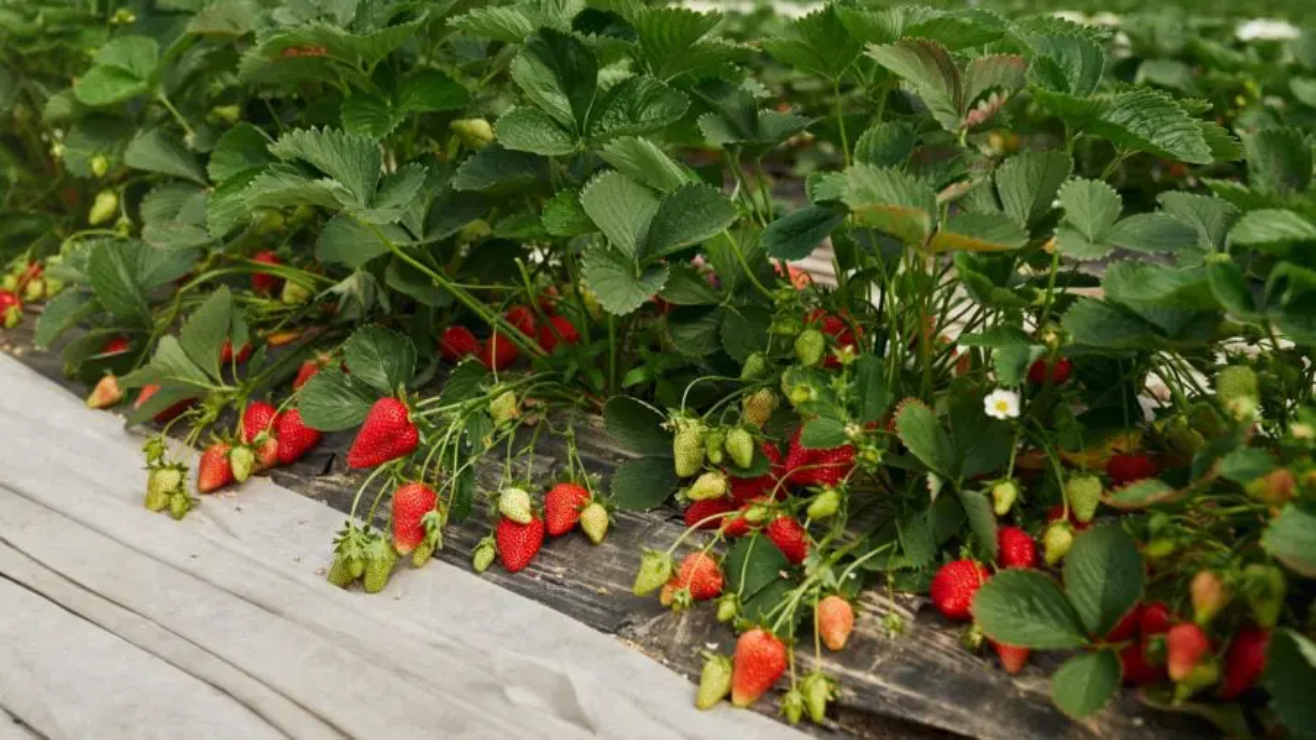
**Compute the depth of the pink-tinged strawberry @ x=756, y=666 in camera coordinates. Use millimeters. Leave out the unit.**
1006

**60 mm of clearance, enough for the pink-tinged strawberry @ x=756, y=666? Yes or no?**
Yes

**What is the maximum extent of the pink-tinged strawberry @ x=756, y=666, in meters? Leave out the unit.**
0.040

